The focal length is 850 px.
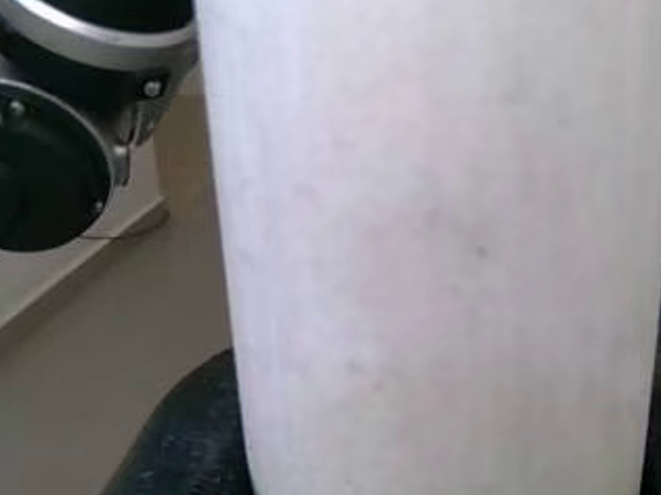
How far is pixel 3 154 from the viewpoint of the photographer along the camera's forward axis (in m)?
0.246

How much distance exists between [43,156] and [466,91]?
0.216m

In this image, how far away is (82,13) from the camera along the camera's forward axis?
0.768 feet

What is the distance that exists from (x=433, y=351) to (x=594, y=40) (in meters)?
0.022

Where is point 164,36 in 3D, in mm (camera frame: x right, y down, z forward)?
(-47, -60, 245)

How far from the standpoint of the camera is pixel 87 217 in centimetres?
26.4

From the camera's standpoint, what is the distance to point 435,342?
55mm

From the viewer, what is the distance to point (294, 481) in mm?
62

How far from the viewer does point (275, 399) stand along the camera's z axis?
0.061 m

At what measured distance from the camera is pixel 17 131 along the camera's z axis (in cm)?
24.2

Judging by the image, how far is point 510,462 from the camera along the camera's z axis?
57 millimetres

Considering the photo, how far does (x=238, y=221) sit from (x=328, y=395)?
0.014m

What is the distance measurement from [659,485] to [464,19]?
1.55 inches

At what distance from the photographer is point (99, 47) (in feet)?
0.778

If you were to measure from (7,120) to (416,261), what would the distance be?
21.4cm

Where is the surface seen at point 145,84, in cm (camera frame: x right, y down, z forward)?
(-5.5, -4.8, 25.7)

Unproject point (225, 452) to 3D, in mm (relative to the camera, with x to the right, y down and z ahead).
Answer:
(-8, 17, 68)

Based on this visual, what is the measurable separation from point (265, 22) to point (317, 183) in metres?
0.011
